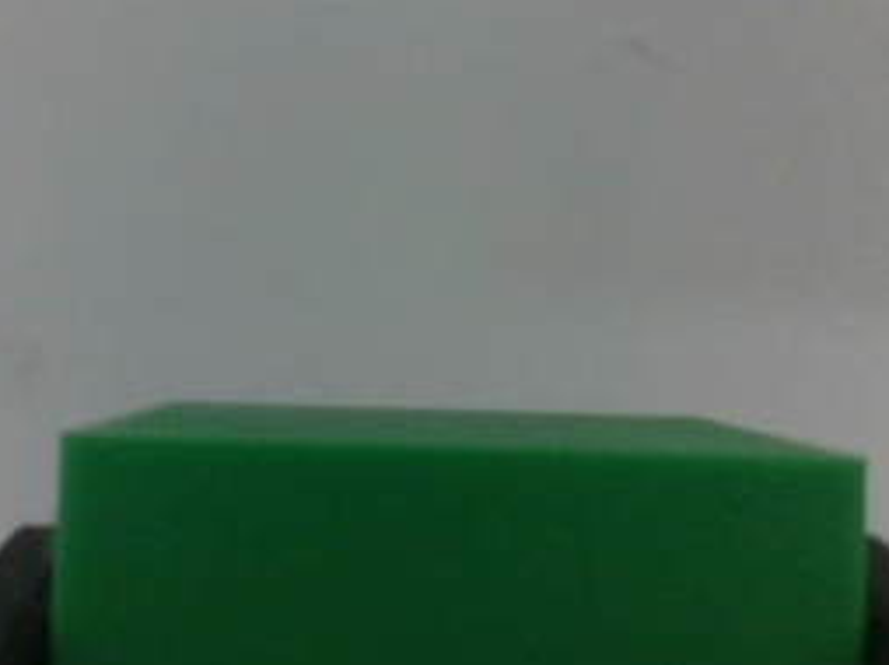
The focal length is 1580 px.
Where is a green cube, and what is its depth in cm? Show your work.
Location: (456, 631)
Edge pixels: (54, 631), (862, 631)
Apparent span = 862 − 54 = 808 px
True span ≈ 5.3 cm
Depth = focal length × true span / apparent span = 1580 × 5.3 / 808 = 10.4 cm
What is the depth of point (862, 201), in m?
0.24
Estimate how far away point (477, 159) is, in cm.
23.6
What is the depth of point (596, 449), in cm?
11.0
